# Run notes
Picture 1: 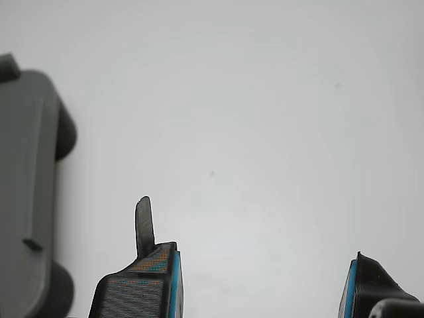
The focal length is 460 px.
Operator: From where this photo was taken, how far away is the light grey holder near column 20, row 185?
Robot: It's roughly 251 millimetres from the lens.
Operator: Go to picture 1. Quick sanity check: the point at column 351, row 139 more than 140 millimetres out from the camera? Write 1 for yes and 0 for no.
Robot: 1
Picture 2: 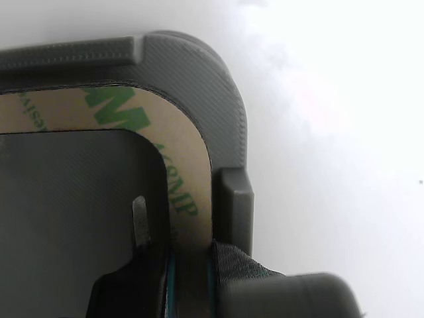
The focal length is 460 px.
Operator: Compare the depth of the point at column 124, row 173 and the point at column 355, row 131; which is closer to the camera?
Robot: The point at column 124, row 173 is in front.
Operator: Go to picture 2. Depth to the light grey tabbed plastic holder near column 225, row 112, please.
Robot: The camera is 142 millimetres from the light grey tabbed plastic holder near column 225, row 112.
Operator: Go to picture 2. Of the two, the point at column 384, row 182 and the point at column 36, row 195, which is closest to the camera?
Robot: That's the point at column 36, row 195.
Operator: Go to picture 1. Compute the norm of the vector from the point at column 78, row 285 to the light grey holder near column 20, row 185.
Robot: About 77 millimetres.
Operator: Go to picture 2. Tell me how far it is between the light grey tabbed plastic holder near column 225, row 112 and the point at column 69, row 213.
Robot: 64 millimetres
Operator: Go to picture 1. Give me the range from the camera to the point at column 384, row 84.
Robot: About 341 millimetres.
